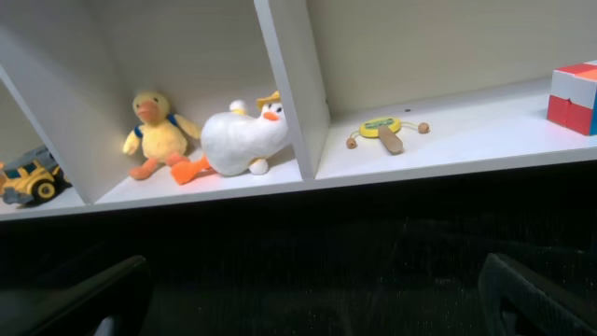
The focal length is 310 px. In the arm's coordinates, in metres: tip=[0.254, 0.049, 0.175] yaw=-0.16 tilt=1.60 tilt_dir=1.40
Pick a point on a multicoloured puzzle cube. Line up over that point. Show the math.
Multicoloured puzzle cube: at (573, 102)
Spot straight below the gripper: below the image
Offset right in the image ≈ 0.243 m
Offset up in the image ≈ 0.208 m
Image right, in the arm's axes = (cos(yaw), sin(yaw)) = (cos(-0.16), sin(-0.16)) = (0.987, -0.159)
Image up, in the arm's axes = (-sin(yaw), cos(yaw)) = (0.159, 0.987)
Move = offset right * image right + offset up * image up = 0.243 * (0.987, -0.159) + 0.208 * (0.159, 0.987) = (0.273, 0.167) m
New position = tip + move = (0.254, 0.049) + (0.273, 0.167) = (0.527, 0.216) m
Distance to move = sqrt(0.273^2 + 0.167^2) = 0.320 m
Lined up to begin with (within 0.02 m)? 0.320 >= 0.02, so no
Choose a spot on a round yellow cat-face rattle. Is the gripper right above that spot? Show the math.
Round yellow cat-face rattle: at (382, 127)
Spot straight below the gripper: below the image
Offset right in the image ≈ 0.086 m
Offset up in the image ≈ 0.288 m
Image right, in the arm's axes = (cos(yaw), sin(yaw)) = (cos(-0.16), sin(-0.16)) = (0.987, -0.159)
Image up, in the arm's axes = (-sin(yaw), cos(yaw)) = (0.159, 0.987)
Move = offset right * image right + offset up * image up = 0.086 * (0.987, -0.159) + 0.288 * (0.159, 0.987) = (0.131, 0.271) m
New position = tip + move = (0.254, 0.049) + (0.131, 0.271) = (0.385, 0.320) m
Distance to move = sqrt(0.131^2 + 0.271^2) = 0.301 m
Lined up (within 0.02 m)? 0.301 >= 0.02, so no
